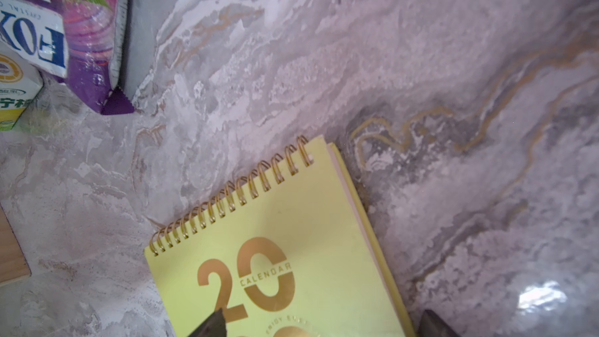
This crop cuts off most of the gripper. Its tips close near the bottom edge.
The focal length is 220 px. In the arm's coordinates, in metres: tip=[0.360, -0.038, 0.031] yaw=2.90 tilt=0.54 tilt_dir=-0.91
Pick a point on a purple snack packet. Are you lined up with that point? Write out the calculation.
Purple snack packet: pixel (66, 34)
Going straight down, the gripper lands at: (328, 311)
Gap right in the picture ≈ -0.161 m
Gap up in the picture ≈ 0.132 m
Picture right, in the arm's axes = (cos(yaw), sin(yaw)) = (cos(2.90), sin(2.90)) = (-0.971, 0.239)
Picture up, in the arm's axes = (-sin(yaw), cos(yaw)) = (-0.239, -0.971)
Move = gap right · picture right + gap up · picture up = -0.161 · (-0.971, 0.239) + 0.132 · (-0.239, -0.971) = (0.125, -0.167) m
Goal = tip + move = (0.360, -0.038) + (0.125, -0.167) = (0.485, -0.205) m
Length of the move = √(0.125² + (-0.167)²) = 0.209 m
Lined up (within 0.02 m)? 0.209 ≥ 0.02, so no
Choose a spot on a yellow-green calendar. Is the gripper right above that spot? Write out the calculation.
Yellow-green calendar: pixel (273, 254)
Going straight down, the gripper lands at: (328, 311)
Gap right in the picture ≈ -0.030 m
Gap up in the picture ≈ 0.020 m
Picture right, in the arm's axes = (cos(yaw), sin(yaw)) = (cos(2.90), sin(2.90)) = (-0.971, 0.239)
Picture up, in the arm's axes = (-sin(yaw), cos(yaw)) = (-0.239, -0.971)
Move = gap right · picture right + gap up · picture up = -0.030 · (-0.971, 0.239) + 0.020 · (-0.239, -0.971) = (0.024, -0.027) m
Goal = tip + move = (0.360, -0.038) + (0.024, -0.027) = (0.384, -0.065) m
Length of the move = √(0.024² + (-0.027)²) = 0.036 m
Lined up (within 0.02 m)? 0.036 ≥ 0.02, so no
